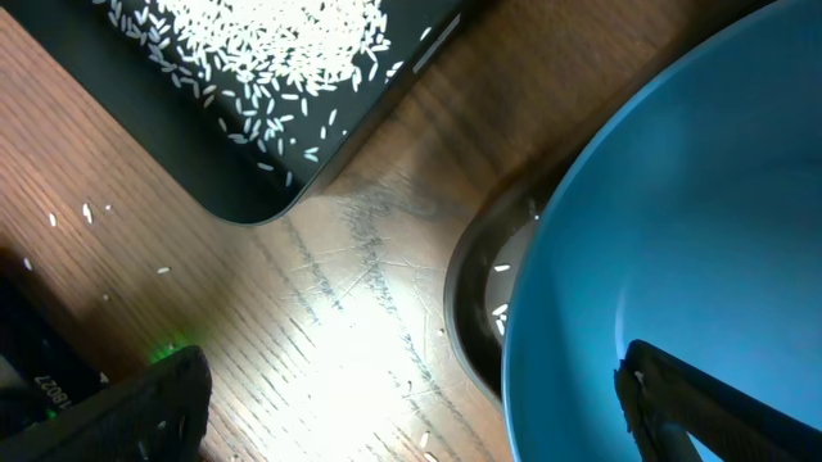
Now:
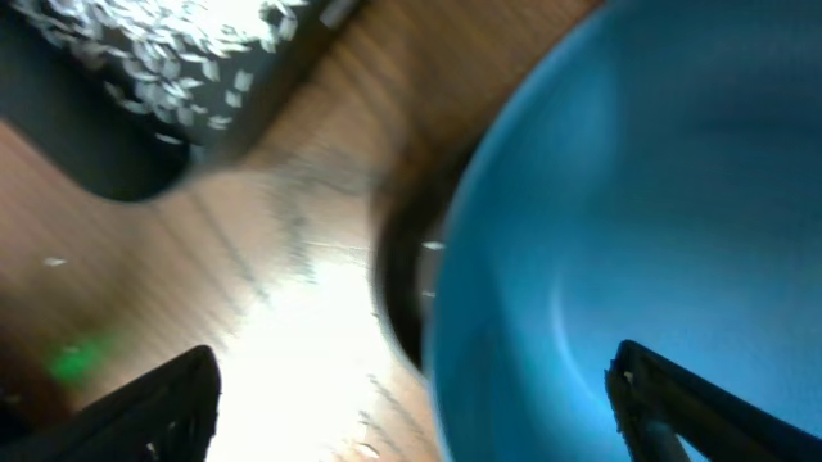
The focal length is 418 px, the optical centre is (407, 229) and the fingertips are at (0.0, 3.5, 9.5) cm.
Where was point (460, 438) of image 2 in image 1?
[526, 439]
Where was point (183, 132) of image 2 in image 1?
[279, 162]
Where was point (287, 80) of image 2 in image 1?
[376, 118]
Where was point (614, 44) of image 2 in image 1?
[689, 86]
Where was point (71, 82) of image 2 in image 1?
[191, 119]
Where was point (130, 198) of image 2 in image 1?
[237, 220]
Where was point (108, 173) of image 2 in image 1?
[222, 198]
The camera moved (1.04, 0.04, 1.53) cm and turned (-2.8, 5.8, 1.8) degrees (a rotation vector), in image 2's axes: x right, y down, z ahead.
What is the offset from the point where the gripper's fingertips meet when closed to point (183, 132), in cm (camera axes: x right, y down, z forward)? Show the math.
Match in image 1: (279, 162)
Lens distortion: small
With the camera's turn undone = (279, 162) rotated by (2.8, -5.8, -1.8) degrees = (227, 143)
Parallax in x = 227 − 183 = 44 px
Pixels from centre = 227 − 407 = -180 px
Depth = (focal length × move right − pixels from centre × move ahead) / parallax = (418 × 1.04 − (-180) × 1.53) / 44 = (434.72 − (-275.4)) / 44 = 710.12 / 44 = 16.1 cm
Right of the camera = (x − centre x) × depth / focal length = (183 − 407) × 16.1 / 418 = -8.6 cm
Down from the camera = (y − centre y) × depth / focal length = (132 − 229) × 16.1 / 418 = -3.7 cm
Offset = (right, down, depth) − fingertips = (-8.6, -3.7, 16.1) − (0.0, 3.5, 9.5) = (-8.6, -7.2, 6.6) cm
Would closing now pinch that exact spot? no
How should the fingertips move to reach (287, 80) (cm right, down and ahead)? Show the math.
Match in image 1: (376, 118)
Lens distortion: small
With the camera's turn undone = (376, 118) rotated by (2.8, -5.8, -1.8) degrees = (328, 96)
Parallax in x = 328 − 287 = 41 px
Pixels from centre = 328 − 407 = -79 px
Depth = (focal length × move right − pixels from centre × move ahead) / parallax = (418 × 1.04 − (-79) × 1.53) / 41 = (434.72 − (-120.87)) / 41 = 555.59 / 41 = 13.6 cm
Right of the camera = (x − centre x) × depth / focal length = (287 − 407) × 13.6 / 418 = -3.9 cm
Down from the camera = (y − centre y) × depth / focal length = (80 − 229) × 13.6 / 418 = -4.8 cm
Offset = (right, down, depth) − fingertips = (-3.9, -4.8, 13.6) − (0.0, 3.5, 9.5) = (-3.9, -8.3, 4.1) cm
Would closing now pinch that exact spot? no
